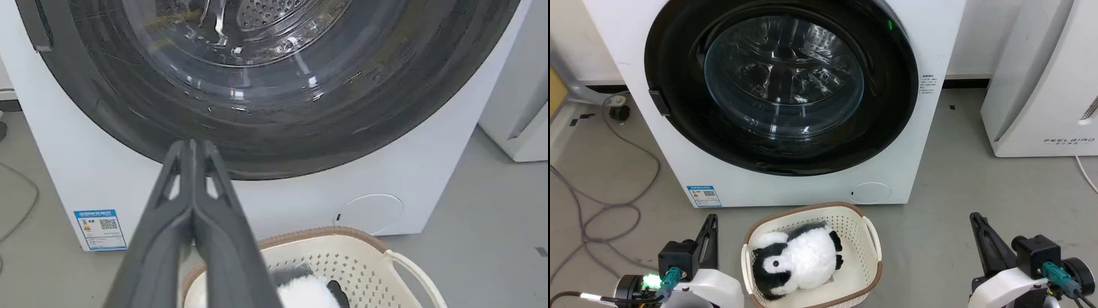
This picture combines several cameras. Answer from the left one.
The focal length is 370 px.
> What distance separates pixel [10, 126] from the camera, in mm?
925 mm.
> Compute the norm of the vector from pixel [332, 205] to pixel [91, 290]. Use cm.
43.2 cm.
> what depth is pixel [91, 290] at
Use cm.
59.8 cm.
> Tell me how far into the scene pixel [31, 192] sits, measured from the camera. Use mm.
752 mm.
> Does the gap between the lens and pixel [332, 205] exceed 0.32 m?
Yep.
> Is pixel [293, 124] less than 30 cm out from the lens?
Nope.
